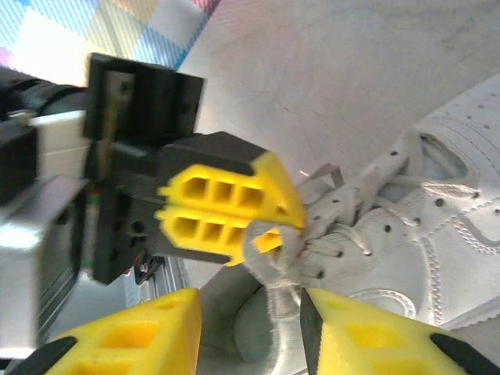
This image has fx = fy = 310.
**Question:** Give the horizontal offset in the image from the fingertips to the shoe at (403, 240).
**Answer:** 7.3 centimeters to the right

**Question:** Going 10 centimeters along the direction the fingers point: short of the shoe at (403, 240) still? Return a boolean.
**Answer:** false

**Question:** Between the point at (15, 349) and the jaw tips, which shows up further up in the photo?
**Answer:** the jaw tips

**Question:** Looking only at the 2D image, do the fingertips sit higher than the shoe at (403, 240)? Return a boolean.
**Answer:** false

